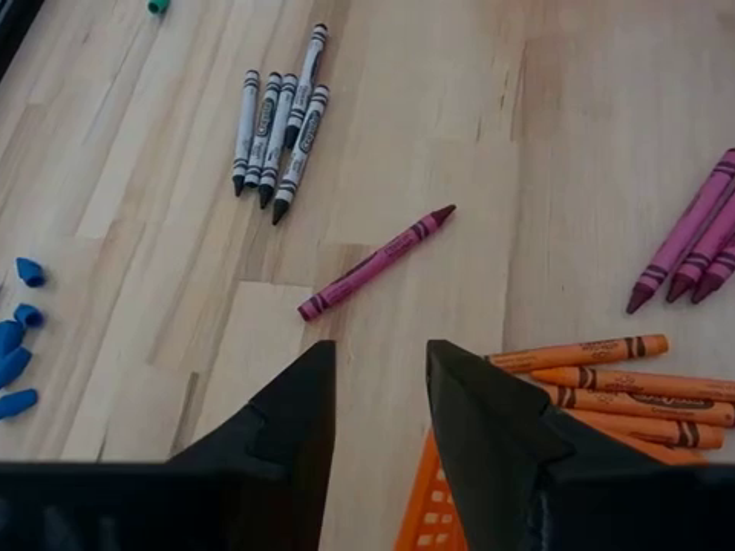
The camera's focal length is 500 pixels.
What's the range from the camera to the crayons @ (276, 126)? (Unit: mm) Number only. 285
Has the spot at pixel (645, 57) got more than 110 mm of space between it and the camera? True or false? True.
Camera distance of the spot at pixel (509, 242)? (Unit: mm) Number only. 238
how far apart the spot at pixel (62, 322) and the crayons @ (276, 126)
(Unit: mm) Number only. 165
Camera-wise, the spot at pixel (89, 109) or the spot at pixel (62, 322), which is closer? spot at pixel (62, 322)
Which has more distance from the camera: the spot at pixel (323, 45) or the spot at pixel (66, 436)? spot at pixel (323, 45)
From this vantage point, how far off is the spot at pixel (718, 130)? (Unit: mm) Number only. 240
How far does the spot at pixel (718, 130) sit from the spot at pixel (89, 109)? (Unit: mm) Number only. 374
